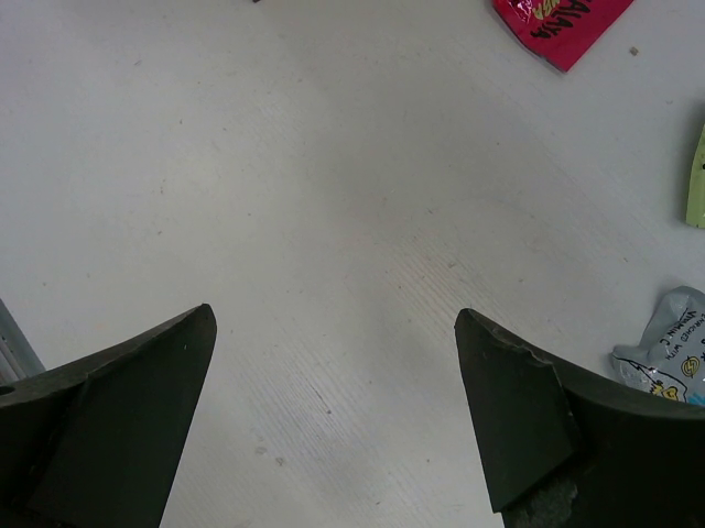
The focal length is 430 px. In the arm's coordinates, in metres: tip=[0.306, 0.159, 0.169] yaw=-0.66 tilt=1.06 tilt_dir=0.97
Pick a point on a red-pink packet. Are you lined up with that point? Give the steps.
Red-pink packet: at (559, 30)
Going straight down, the gripper lands at: (368, 331)
Offset right in the picture ≈ 0.136 m
Offset up in the picture ≈ 0.212 m
Picture right, in the arm's axes = (cos(yaw), sin(yaw)) = (cos(-0.66), sin(-0.66)) = (0.790, -0.613)
Picture up, in the arm's axes = (-sin(yaw), cos(yaw)) = (0.613, 0.790)
Move = offset right × picture right + offset up × picture up = 0.136 × (0.790, -0.613) + 0.212 × (0.613, 0.790) = (0.237, 0.084) m
Goal = tip + move = (0.306, 0.159) + (0.237, 0.084) = (0.543, 0.243) m
Length of the move = √(0.237² + 0.084²) = 0.251 m
Lined up (within 0.02 m)? 0.251 ≥ 0.02, so no
